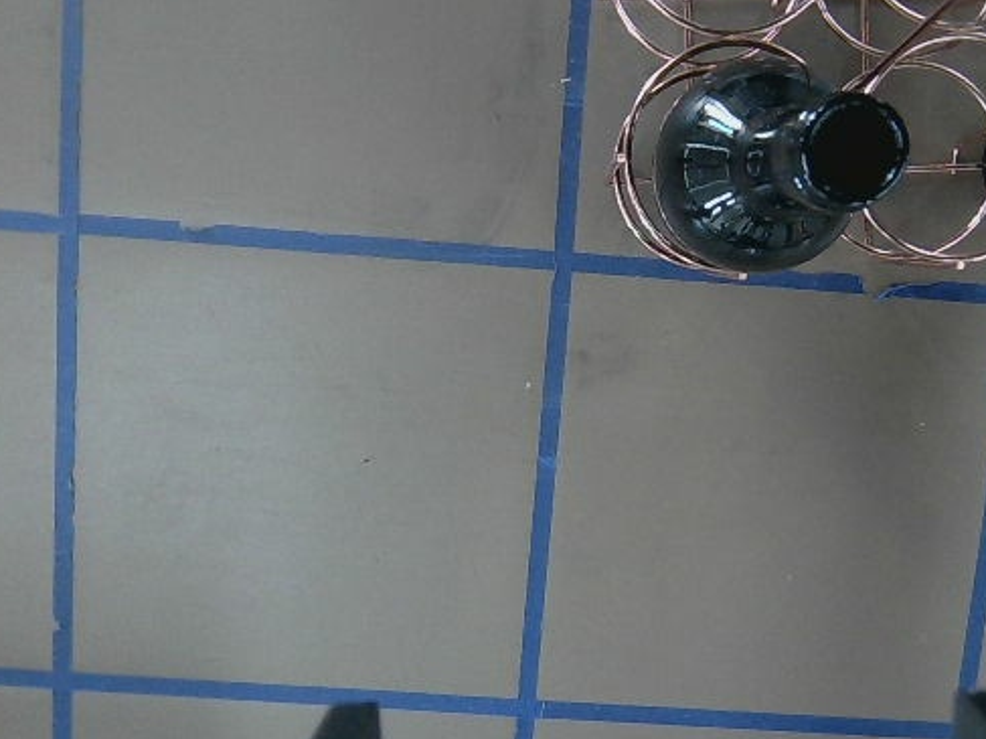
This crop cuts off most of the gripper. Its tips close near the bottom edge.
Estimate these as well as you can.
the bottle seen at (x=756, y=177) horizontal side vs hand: right
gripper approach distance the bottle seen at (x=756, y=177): 129mm
